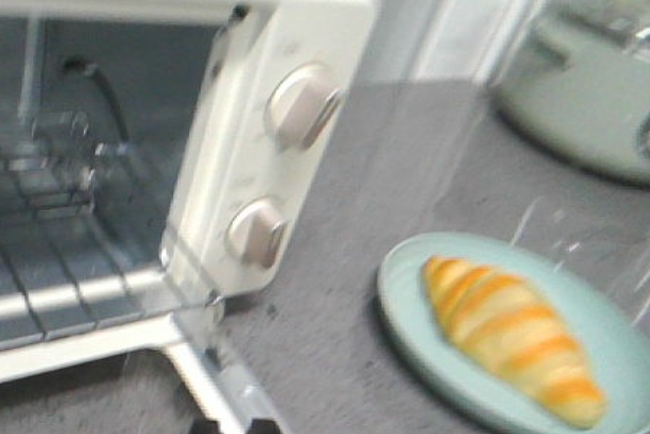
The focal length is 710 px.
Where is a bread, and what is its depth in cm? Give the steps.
Pixel: (494, 318)
Endpoints: (426, 264), (605, 400)
Apparent size = sqrt((605 - 426)^2 + (400 - 264)^2) = 225 px
Actual size ≈ 14.5 cm
Depth = focal length * actual size / apparent size = 710 * 14.5 / 225 = 45.8 cm
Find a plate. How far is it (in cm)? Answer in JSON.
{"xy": [630, 371], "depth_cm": 51.4}
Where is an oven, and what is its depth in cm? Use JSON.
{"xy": [45, 154], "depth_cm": 47.0}
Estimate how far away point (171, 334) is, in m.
0.37
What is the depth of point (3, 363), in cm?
32.2
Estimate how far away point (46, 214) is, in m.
0.43
